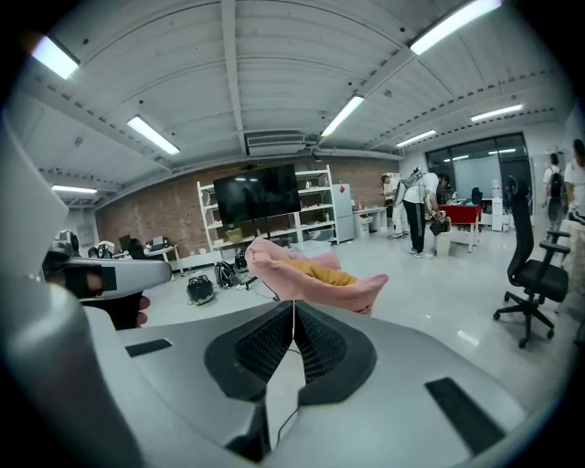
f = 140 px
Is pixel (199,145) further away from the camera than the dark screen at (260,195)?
Yes
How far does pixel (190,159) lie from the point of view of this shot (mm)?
~2837 mm
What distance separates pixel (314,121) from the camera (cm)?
~245.0 cm
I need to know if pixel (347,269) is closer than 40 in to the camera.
No
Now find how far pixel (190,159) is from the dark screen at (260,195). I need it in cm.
~273.0 cm
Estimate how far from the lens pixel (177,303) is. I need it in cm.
~160.7 cm
